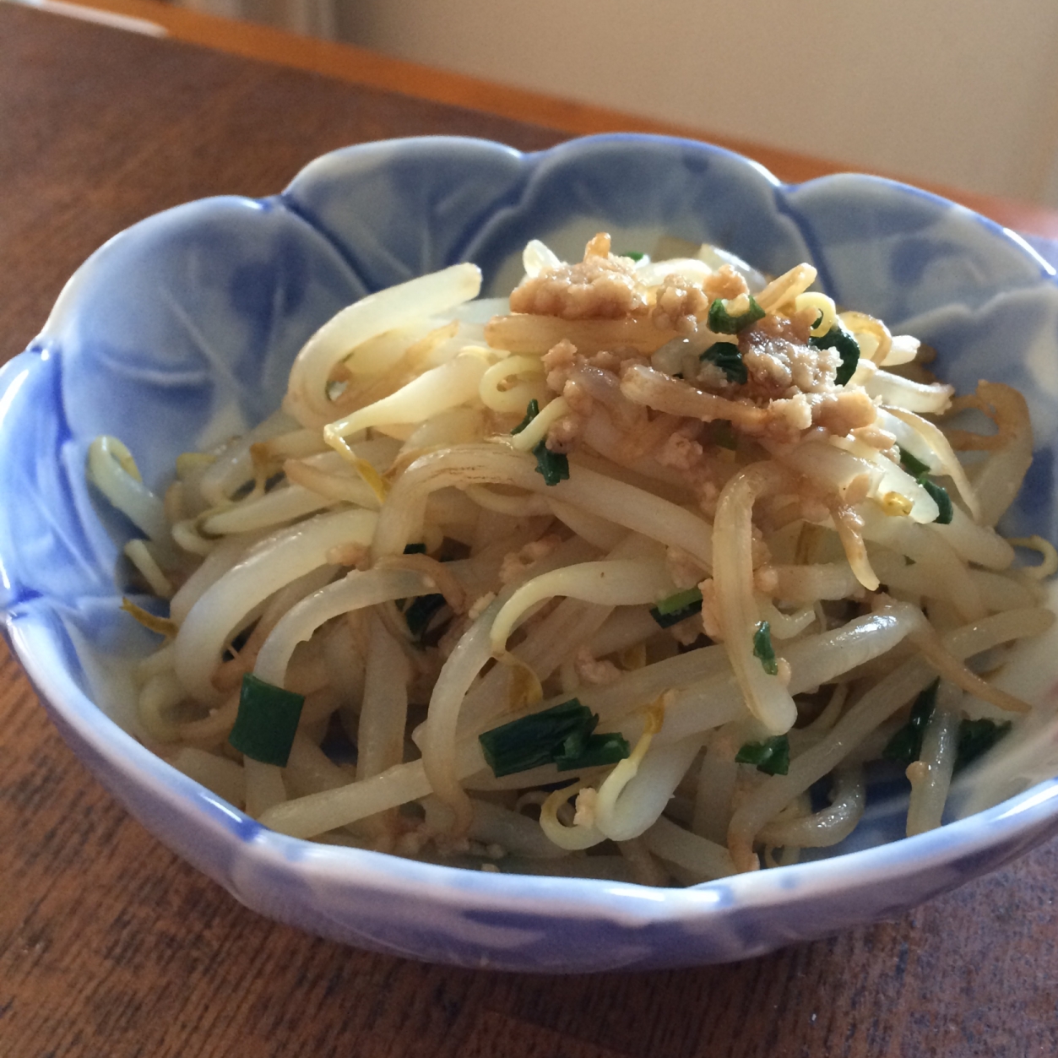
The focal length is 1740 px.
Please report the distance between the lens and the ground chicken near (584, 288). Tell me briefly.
211 mm from the camera.

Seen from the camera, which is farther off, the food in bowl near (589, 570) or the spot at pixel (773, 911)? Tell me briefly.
The food in bowl near (589, 570).

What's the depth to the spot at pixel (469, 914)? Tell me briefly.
Estimated at 156 mm.

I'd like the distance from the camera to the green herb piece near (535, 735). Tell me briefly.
About 195 mm.

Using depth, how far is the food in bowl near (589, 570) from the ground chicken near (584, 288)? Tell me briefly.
Roughly 35 mm in a straight line.

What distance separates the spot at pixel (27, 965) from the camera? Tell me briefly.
Looks like 190 mm.

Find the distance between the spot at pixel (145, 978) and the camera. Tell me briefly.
189 mm.

